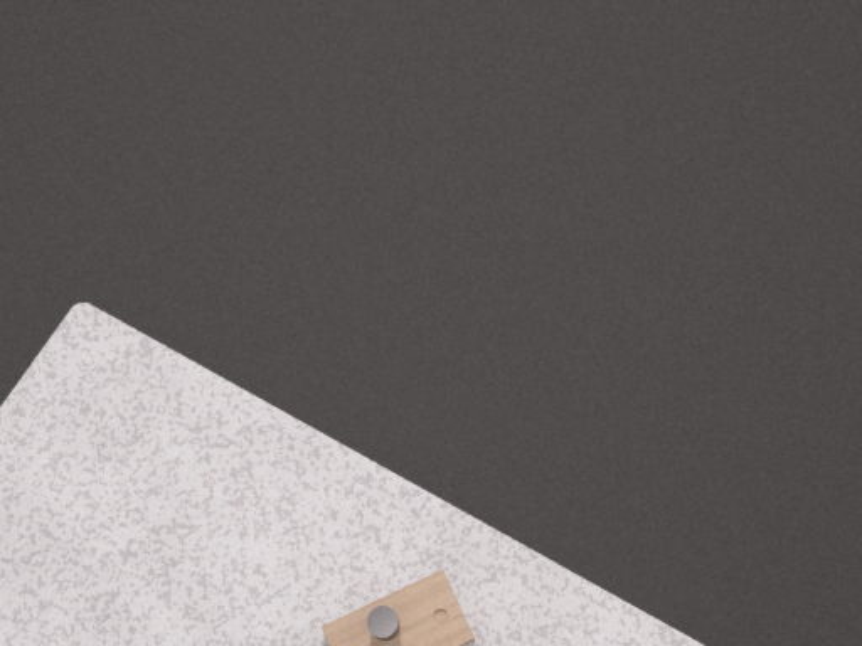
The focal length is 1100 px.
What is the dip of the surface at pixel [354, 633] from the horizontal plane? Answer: 0 deg.
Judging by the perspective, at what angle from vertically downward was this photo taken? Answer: 20 deg.
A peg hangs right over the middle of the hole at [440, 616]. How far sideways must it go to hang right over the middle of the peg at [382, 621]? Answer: 0.04 m.
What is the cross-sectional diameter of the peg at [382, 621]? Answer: 0.02 m.
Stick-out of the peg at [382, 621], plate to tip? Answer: 0.03 m.
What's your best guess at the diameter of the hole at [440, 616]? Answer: 0.01 m.
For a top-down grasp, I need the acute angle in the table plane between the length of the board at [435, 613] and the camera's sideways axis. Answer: 25 deg.
